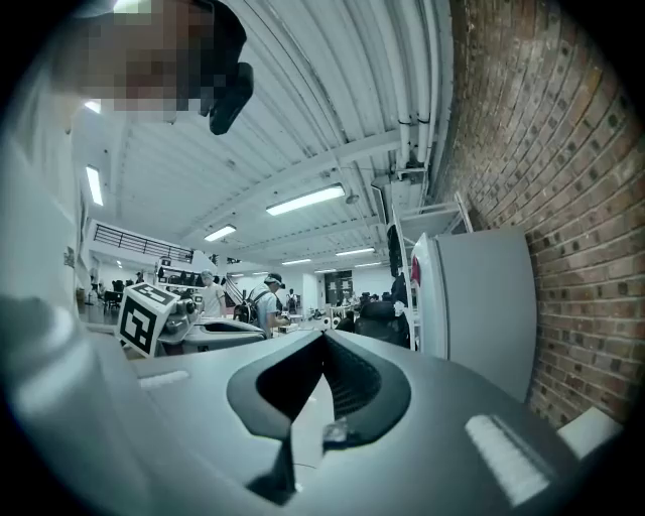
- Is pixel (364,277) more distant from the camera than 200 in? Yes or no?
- no
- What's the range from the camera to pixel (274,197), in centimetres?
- 244.2 cm.
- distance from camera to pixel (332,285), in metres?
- Depth: 4.216 m.
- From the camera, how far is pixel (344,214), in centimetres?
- 311.5 cm from the camera.
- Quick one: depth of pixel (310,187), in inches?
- About 89.9 in from the camera.
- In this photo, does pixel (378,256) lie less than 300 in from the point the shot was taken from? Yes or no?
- yes
